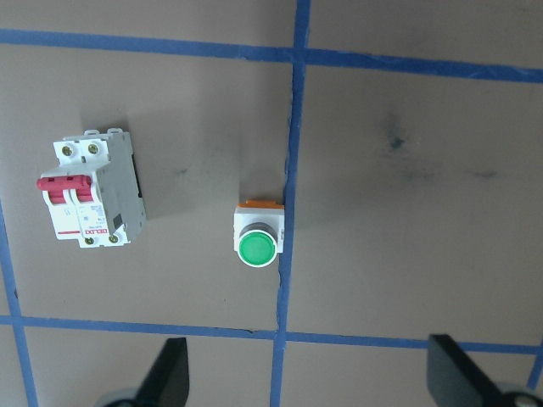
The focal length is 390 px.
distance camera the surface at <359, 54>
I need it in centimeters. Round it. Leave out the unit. 28
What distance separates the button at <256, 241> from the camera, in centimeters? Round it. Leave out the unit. 26
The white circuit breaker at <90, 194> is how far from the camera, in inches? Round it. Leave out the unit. 10
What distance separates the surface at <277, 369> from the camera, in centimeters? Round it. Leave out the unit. 37
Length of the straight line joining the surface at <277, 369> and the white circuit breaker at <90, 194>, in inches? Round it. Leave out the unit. 9
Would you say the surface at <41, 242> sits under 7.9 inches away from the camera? No.
